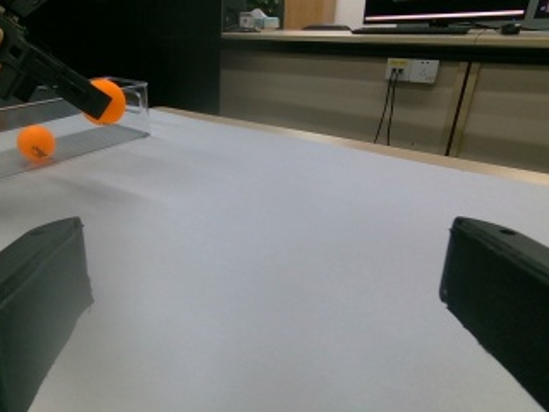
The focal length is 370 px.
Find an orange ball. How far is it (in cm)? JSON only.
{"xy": [36, 141], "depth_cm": 41.0}
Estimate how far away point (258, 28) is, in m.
2.03
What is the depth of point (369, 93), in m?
1.50
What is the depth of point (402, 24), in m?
1.56
